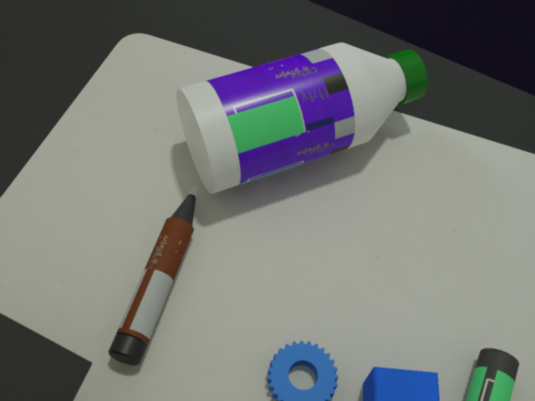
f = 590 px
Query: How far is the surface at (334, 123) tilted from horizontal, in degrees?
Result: Approx. 62 degrees
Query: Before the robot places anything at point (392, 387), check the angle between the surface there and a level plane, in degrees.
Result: Approx. 0 degrees
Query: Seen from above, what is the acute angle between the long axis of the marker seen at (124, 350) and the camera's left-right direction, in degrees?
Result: Approx. 74 degrees
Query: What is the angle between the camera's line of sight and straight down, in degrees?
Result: Approx. 32 degrees
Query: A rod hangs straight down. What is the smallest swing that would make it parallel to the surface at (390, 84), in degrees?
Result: Approx. 39 degrees
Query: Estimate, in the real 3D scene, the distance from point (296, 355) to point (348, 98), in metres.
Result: Approx. 0.134 metres
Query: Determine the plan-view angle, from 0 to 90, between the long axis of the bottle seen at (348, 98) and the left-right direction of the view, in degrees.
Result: Approx. 23 degrees
